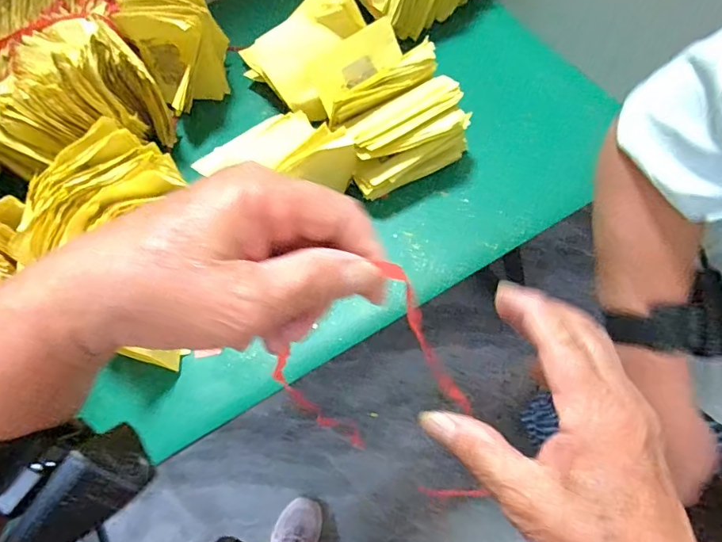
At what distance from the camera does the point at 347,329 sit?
54.8cm

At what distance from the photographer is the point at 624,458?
0.667 ft

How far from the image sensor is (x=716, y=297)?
0.374 metres

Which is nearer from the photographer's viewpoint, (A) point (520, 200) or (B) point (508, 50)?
(A) point (520, 200)

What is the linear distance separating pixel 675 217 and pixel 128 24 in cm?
60.7

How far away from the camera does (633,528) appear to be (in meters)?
0.197

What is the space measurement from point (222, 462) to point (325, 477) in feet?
0.816

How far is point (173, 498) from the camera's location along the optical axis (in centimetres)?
113.1

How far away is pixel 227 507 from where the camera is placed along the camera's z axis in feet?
3.724

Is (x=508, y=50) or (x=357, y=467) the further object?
(x=357, y=467)

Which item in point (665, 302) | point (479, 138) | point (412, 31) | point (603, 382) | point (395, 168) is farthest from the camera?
point (412, 31)

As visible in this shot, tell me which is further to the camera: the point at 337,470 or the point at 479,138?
the point at 337,470

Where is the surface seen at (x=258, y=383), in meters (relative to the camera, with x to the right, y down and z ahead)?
(-0.109, 0.120, 0.517)

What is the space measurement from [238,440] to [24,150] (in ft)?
2.717

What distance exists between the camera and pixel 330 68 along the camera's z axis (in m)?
0.619

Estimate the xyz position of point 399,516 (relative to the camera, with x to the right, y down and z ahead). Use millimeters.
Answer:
(87, 565, 1121)

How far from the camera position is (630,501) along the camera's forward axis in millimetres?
199

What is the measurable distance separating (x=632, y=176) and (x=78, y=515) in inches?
15.35

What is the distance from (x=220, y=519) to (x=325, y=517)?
0.804ft

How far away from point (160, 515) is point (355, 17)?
3.645ft

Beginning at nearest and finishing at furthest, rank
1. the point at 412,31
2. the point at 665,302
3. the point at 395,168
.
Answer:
the point at 665,302, the point at 395,168, the point at 412,31

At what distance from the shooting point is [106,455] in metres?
0.193

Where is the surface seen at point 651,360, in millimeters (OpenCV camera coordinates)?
(220, 68, 371)
